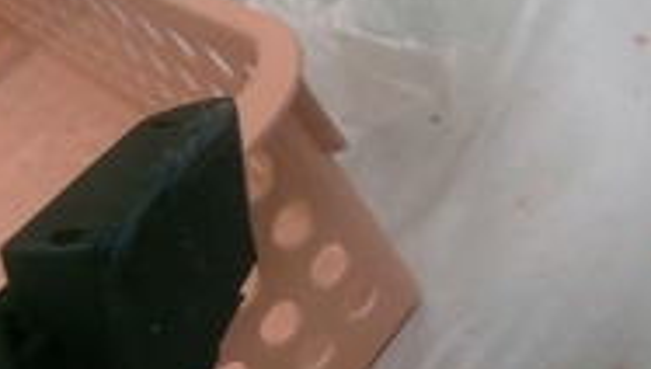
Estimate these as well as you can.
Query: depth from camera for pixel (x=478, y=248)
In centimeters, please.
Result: About 19 centimeters.
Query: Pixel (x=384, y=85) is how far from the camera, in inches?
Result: Roughly 9 inches.
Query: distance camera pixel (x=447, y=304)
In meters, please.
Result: About 0.18 meters from the camera.
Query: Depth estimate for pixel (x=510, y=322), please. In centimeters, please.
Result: About 17 centimeters.
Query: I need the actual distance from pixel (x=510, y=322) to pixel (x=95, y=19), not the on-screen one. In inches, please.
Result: 5 inches
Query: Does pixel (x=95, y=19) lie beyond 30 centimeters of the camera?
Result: No.
